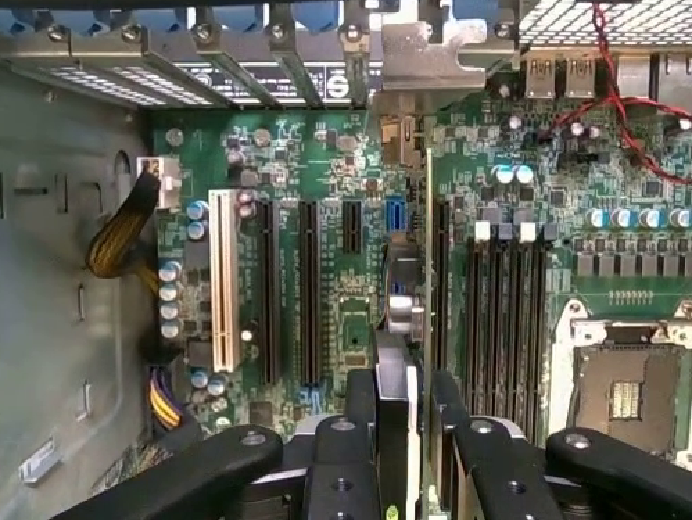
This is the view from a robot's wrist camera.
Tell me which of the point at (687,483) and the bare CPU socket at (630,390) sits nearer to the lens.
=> the point at (687,483)
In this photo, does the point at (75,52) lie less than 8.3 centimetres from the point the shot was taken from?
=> no
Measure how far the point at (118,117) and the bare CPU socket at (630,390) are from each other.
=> 27.6 centimetres
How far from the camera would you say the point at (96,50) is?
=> 14.9 centimetres
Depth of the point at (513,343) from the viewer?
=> 26.5 centimetres
